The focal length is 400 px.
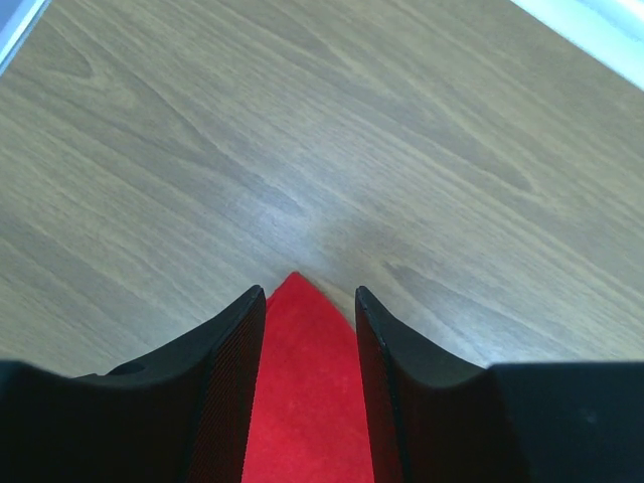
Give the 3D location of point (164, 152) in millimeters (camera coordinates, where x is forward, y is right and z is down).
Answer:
(206, -84, -49)

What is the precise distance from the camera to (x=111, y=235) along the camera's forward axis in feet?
0.68

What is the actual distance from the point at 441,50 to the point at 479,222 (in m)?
0.09

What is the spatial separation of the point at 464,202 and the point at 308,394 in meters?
0.13

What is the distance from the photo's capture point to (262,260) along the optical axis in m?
0.20

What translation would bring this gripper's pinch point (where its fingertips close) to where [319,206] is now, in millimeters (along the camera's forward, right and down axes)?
(53, 4, -39)

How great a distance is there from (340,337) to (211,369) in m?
0.13

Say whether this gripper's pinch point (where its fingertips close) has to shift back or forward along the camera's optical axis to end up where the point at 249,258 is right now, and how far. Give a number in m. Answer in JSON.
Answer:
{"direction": "forward", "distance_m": 0.055}

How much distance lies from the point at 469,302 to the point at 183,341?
0.15 metres

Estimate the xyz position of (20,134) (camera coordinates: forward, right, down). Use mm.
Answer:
(210, -164, -60)

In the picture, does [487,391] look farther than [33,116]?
No

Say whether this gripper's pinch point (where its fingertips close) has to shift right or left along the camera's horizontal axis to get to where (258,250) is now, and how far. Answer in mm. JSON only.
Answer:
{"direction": "left", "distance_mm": 28}

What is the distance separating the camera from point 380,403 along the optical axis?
75 millimetres

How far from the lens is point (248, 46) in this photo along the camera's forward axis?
0.667ft

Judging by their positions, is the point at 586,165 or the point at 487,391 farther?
the point at 586,165

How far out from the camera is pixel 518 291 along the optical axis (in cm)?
19.7

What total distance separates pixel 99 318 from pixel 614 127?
11.13 inches

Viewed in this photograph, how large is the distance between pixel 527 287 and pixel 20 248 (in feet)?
0.88

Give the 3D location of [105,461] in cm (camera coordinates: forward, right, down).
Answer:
(4.8, -2.7, 2.6)

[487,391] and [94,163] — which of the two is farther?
[94,163]

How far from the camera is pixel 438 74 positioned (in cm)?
19.8

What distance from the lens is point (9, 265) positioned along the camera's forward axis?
211 millimetres

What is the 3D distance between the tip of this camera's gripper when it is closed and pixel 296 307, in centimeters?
5.5

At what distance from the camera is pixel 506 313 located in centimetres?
19.7

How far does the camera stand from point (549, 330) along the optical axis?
7.72 inches
